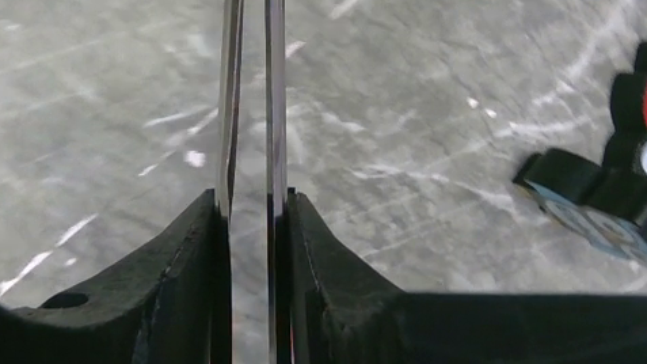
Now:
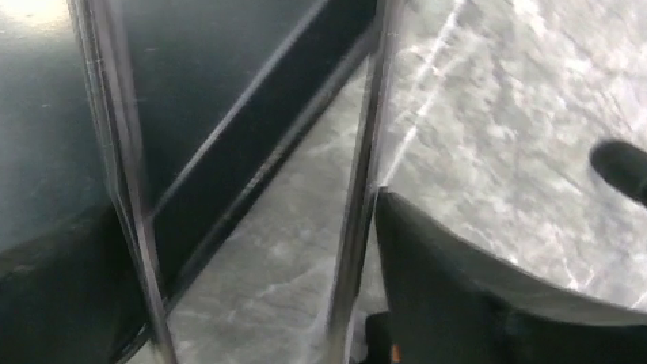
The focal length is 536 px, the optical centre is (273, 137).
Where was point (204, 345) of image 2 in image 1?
[529, 10]
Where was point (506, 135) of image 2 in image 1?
out of view
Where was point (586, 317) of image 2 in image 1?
on the gripper
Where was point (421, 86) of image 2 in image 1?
out of view
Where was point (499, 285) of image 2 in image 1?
on the gripper
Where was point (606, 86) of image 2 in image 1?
out of view
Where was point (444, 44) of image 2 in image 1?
out of view
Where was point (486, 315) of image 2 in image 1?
on the gripper
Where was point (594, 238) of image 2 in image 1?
out of view
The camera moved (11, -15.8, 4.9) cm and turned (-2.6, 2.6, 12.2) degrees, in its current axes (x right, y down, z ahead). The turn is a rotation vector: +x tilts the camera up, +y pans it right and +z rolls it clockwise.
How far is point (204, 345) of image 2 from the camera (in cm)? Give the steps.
Match in image 1: (529, 10)
Lens distortion: small
Corrected for the turn = (529, 10) rotated by (2.6, -2.6, -12.2) degrees = (469, -62)
Disparity in y = -62 - 345 = -407 px
Pixels from centre = -62 - 137 = -199 px
Depth = (focal length * move down - pixels from centre * move ahead) / disparity = (536 * (-15.8) - (-199) * 4.9) / (-407) = (-8468.8 - (-975.1)) / (-407) = -7493.7 / (-407) = 18.4 cm
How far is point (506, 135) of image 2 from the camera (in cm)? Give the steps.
Match in image 1: out of view, so can't triangulate
Depth: about 21.0 cm
